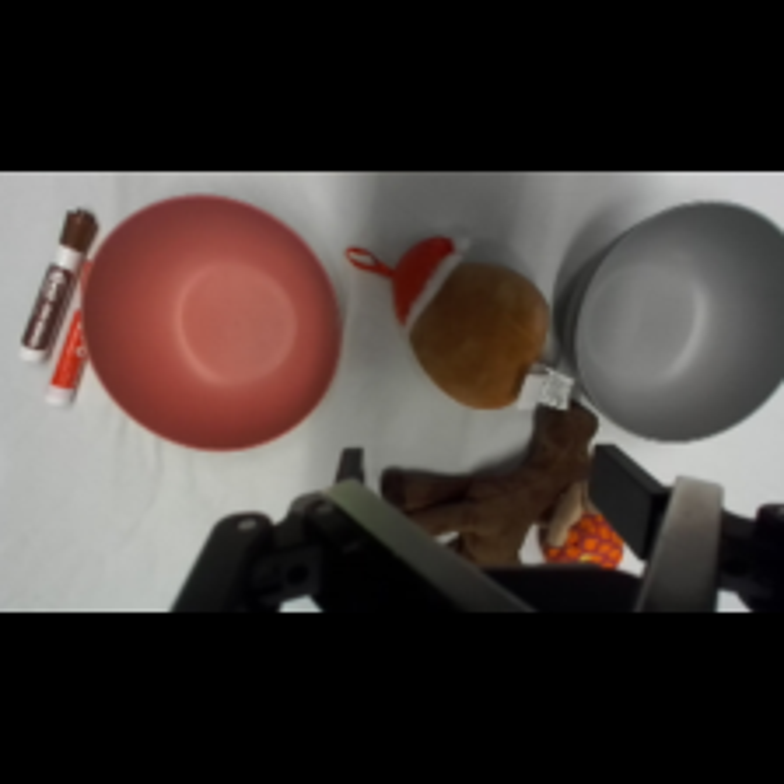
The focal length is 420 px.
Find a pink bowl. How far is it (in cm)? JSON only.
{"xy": [211, 320], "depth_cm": 34.4}
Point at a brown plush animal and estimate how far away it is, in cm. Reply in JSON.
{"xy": [509, 491], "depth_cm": 35.4}
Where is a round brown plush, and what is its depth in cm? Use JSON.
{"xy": [481, 334], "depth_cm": 29.0}
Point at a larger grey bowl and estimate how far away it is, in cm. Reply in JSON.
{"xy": [691, 341], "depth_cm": 37.4}
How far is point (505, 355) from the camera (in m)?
0.293
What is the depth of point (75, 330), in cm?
32.9
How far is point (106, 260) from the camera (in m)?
0.282
